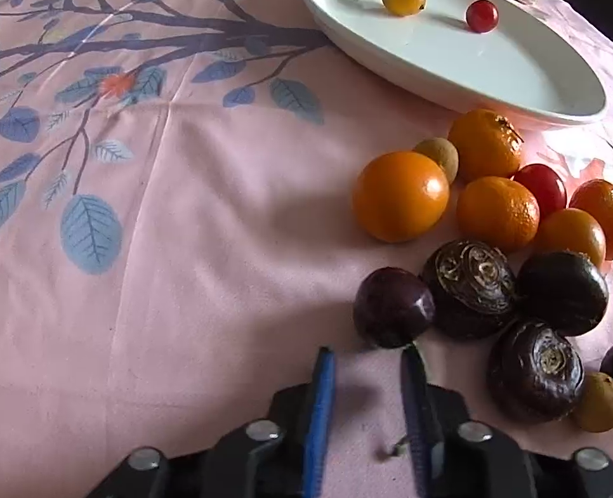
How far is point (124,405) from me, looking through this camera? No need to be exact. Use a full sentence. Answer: Relative to the camera, point (124,405) sits at a depth of 11cm.
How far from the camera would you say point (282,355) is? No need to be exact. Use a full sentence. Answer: The depth of point (282,355) is 13cm.
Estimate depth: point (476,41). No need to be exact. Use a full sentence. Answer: Seen from the camera, point (476,41) lies at a depth of 28cm.
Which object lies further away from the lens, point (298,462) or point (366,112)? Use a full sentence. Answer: Of point (298,462) and point (366,112), the more distant from the viewpoint is point (366,112).
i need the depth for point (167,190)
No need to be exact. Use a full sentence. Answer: Point (167,190) has a depth from the camera of 16cm.
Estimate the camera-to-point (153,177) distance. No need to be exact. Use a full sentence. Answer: Point (153,177) appears at a camera distance of 17cm.
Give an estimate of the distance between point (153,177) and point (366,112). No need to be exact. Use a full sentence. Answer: The real-world distance between point (153,177) and point (366,112) is approximately 12cm.
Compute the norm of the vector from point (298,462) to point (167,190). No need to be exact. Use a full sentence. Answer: The estimated distance from point (167,190) to point (298,462) is 13cm.
